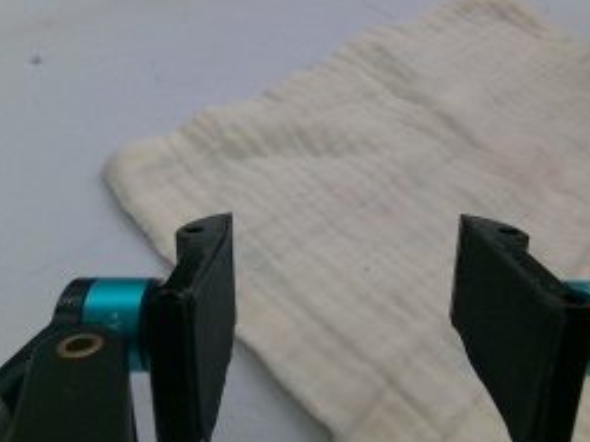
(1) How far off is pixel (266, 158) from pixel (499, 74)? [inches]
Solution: approx. 6.1 inches
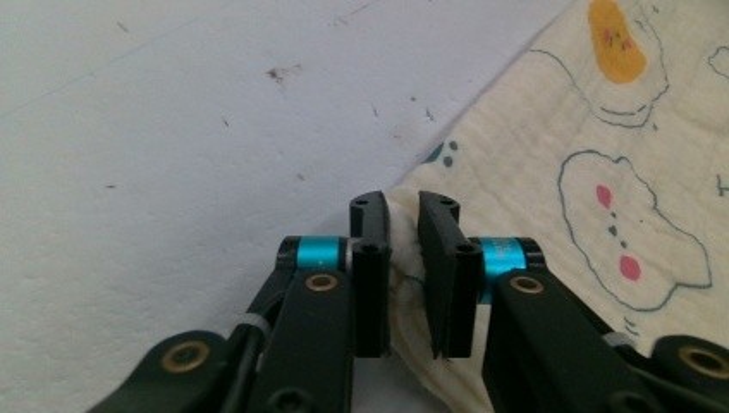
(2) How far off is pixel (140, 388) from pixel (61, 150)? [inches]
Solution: approx. 3.9 inches
